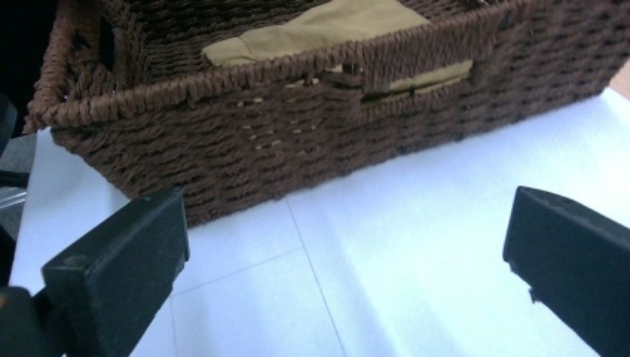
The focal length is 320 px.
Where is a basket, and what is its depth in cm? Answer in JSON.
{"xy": [170, 122], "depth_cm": 15.6}
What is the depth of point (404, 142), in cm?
24.1
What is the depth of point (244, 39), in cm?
30.1
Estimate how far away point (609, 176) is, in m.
0.231
